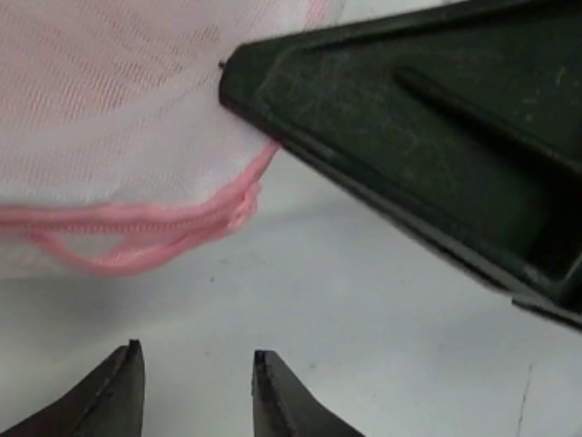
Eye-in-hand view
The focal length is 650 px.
Of point [210, 138] and point [20, 414], the one sitting further away is point [20, 414].
A straight line from point [408, 417] to point [246, 52] would be 26.1 centimetres long.
As the crow flies, point [210, 138] to point [311, 213] is 19.7 centimetres.
